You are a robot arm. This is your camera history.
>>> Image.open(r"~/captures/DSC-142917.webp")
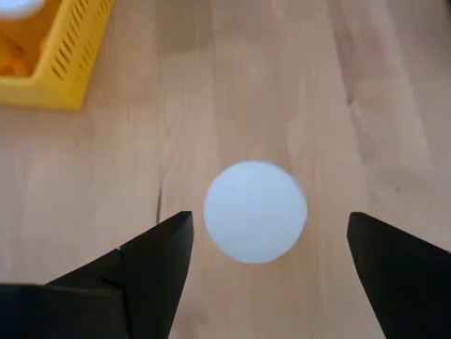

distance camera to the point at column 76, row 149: 222 millimeters
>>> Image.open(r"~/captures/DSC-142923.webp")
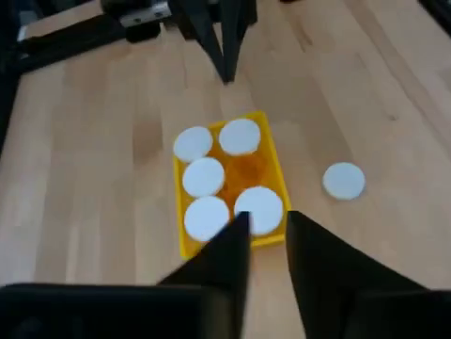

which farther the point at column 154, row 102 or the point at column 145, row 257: the point at column 154, row 102
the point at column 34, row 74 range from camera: 576 millimeters
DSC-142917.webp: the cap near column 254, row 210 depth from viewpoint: 128 millimeters
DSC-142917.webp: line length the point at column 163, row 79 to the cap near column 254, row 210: 148 millimeters
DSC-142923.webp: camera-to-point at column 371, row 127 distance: 352 millimeters
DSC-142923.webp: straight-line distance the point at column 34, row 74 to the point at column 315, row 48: 506 millimeters
